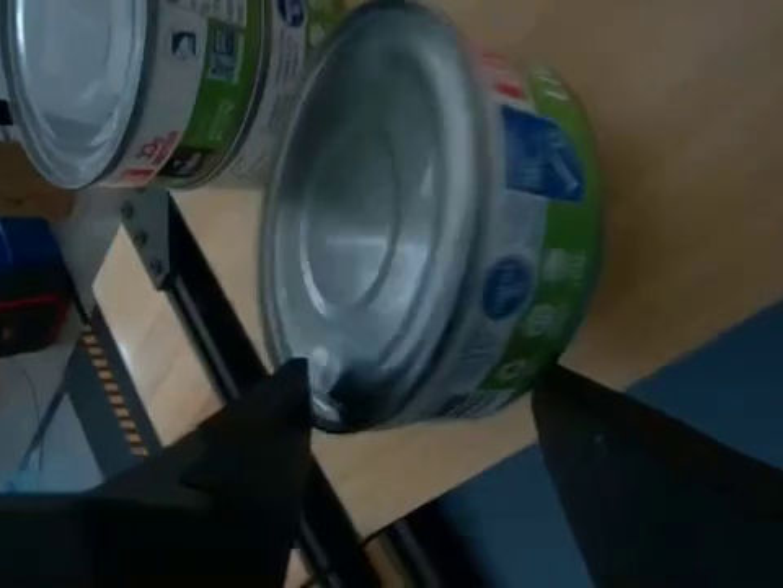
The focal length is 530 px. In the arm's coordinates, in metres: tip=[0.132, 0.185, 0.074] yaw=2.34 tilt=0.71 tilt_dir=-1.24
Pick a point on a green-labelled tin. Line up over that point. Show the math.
Green-labelled tin: pixel (429, 213)
Spot straight below the gripper: (430, 390)
Error right in the image: about 0.012 m
Error up in the image: about 0.034 m
Image right, in the arm's axes = (cos(yaw), sin(yaw)) = (cos(2.34), sin(2.34)) = (-0.696, 0.718)
Image up, in the arm's axes = (-sin(yaw), cos(yaw)) = (-0.718, -0.696)
Move = error right * image right + error up * image up = 0.012 * (-0.696, 0.718) + 0.034 * (-0.718, -0.696) = (-0.033, -0.015) m
New position = tip + move = (0.132, 0.185) + (-0.033, -0.015) = (0.099, 0.170) m
Length of the move = sqrt((-0.033)^2 + (-0.015)^2) = 0.036 m
Lined up before moving (within 0.02 m)? 0.036 >= 0.02, so no
